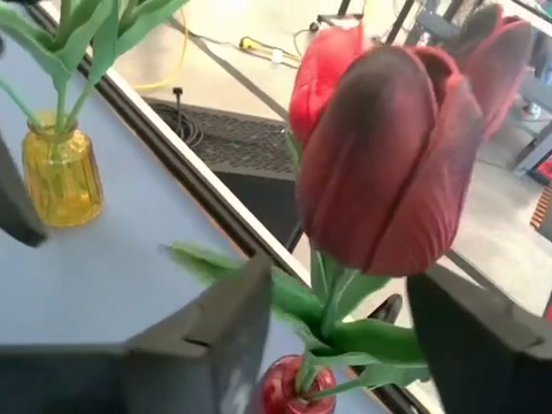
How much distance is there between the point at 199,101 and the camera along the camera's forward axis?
199.3 centimetres

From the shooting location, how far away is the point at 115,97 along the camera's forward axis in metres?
0.517

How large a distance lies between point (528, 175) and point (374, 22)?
1771mm

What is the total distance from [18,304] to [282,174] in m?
0.662

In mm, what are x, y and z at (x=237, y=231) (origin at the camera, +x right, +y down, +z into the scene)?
(-42, 28, 426)

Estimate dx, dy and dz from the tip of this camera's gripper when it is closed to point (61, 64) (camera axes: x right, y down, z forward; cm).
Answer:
(-14.8, -10.5, 12.6)

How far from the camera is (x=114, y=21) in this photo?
9.55 inches

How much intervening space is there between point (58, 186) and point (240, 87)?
196.0 cm

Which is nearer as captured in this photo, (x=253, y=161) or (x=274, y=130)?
(x=253, y=161)

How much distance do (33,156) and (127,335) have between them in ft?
0.566

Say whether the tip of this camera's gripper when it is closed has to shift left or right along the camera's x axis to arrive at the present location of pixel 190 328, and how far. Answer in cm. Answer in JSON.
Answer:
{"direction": "left", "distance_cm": 3.4}

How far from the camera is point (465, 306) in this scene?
7.0cm

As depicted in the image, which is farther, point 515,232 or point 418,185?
point 515,232

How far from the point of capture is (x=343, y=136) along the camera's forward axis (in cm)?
7.7

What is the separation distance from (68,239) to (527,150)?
302.9 cm

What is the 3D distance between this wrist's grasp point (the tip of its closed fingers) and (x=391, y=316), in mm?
291

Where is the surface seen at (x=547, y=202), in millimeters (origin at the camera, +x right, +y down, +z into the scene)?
(1811, -27, 2316)

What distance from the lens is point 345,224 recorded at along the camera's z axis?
0.278ft

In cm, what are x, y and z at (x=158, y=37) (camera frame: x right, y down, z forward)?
(-70.8, -102.7, 230.6)

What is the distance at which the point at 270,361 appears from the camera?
13.91 inches

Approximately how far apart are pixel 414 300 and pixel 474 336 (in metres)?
0.029

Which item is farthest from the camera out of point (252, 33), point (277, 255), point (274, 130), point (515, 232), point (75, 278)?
point (252, 33)

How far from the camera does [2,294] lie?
13.02 inches

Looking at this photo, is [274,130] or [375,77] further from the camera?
[274,130]

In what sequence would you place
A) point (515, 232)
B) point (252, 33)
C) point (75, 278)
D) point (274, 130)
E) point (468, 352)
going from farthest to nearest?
point (252, 33), point (515, 232), point (274, 130), point (75, 278), point (468, 352)

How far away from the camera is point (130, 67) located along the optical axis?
79.67 inches

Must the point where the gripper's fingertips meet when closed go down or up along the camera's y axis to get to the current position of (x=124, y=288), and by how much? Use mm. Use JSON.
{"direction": "down", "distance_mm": 58}
